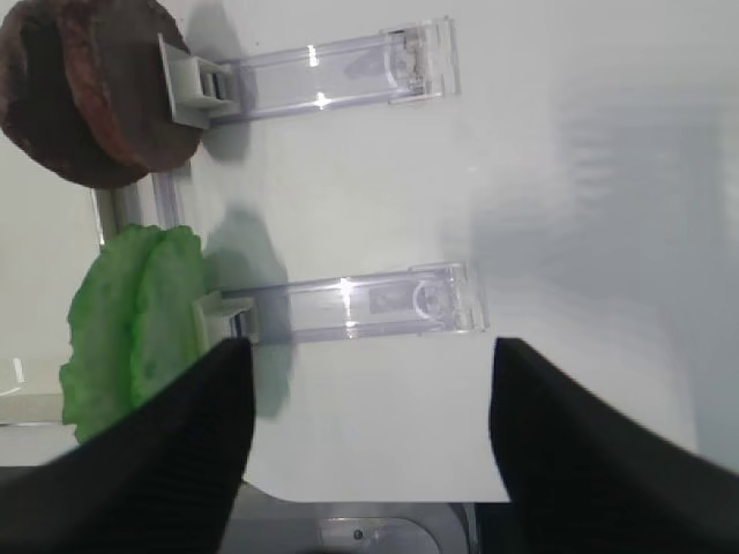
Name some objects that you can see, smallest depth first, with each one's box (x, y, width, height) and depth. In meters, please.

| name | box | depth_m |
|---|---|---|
| green toy lettuce | [60, 225, 147, 217] | 0.230 |
| brown toy meat patty | [54, 0, 148, 172] | 0.235 |
| brown toy meat patty | [0, 0, 147, 189] | 0.240 |
| clear plastic holder | [161, 18, 297, 110] | 0.292 |
| clear plastic holder | [197, 263, 291, 81] | 0.304 |

